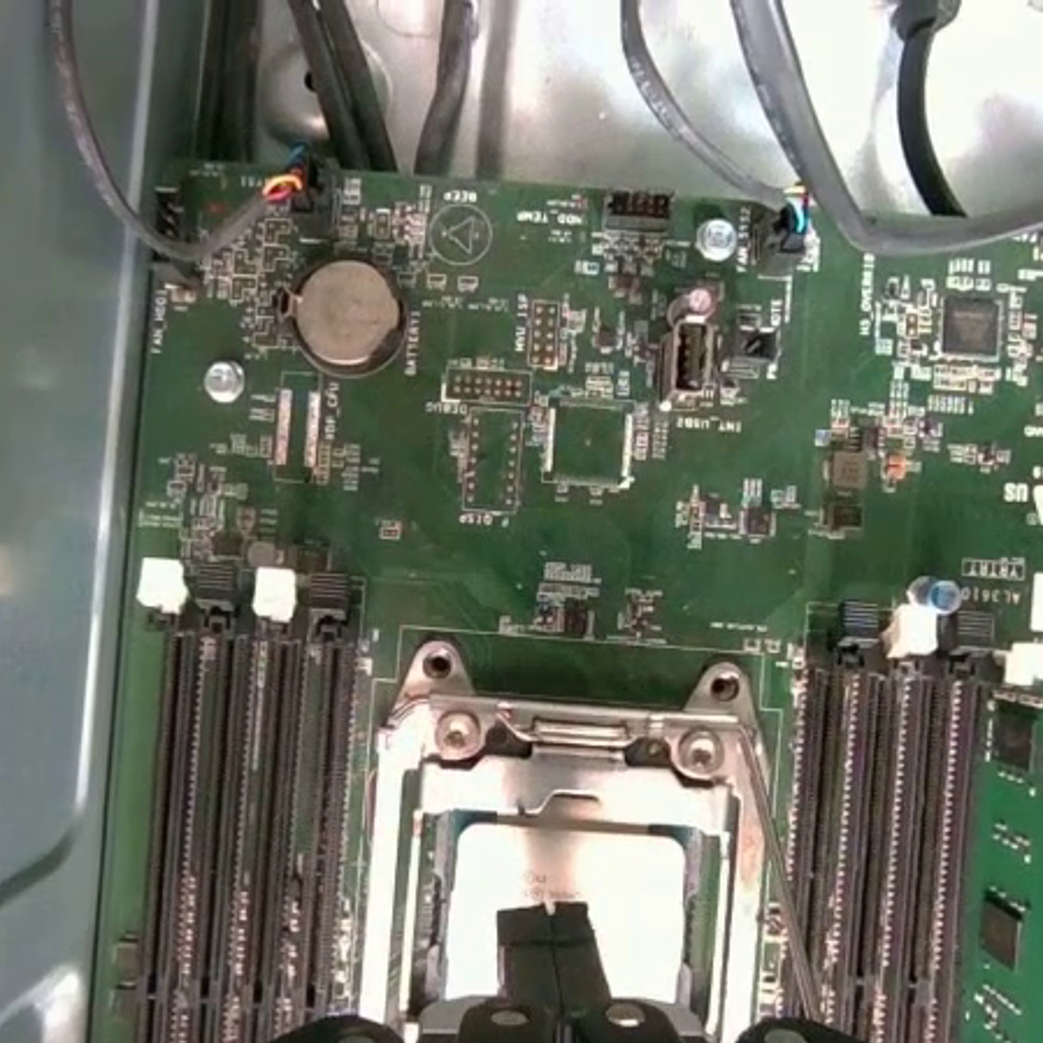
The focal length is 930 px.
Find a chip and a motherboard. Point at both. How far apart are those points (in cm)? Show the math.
Chip: pixel (969, 314), depth ≈ 18.0 cm
Motherboard: pixel (572, 521), depth ≈ 18.1 cm
Offset across the image ≈ 8.8 cm
Depth offset = 18.1 - 18.0 = 0.1 cm
Distance = √(offset across the image² + depth offset²) = √(8.8² + 0.1²) = 8.8 cm
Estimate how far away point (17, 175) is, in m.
0.136
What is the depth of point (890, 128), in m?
0.194
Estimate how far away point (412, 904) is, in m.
0.176
